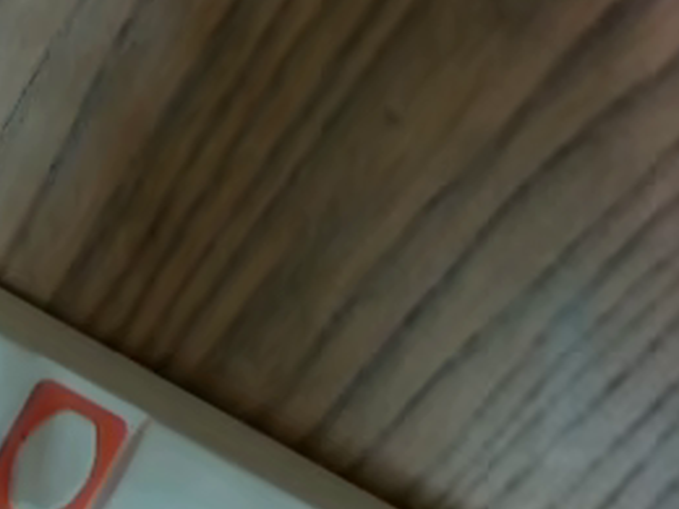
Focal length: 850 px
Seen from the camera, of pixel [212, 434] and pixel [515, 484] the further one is pixel [515, 484].
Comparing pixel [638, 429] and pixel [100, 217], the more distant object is pixel [638, 429].
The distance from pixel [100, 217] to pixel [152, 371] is 0.03 meters.
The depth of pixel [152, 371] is 0.14 meters.
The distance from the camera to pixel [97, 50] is 0.13 meters.
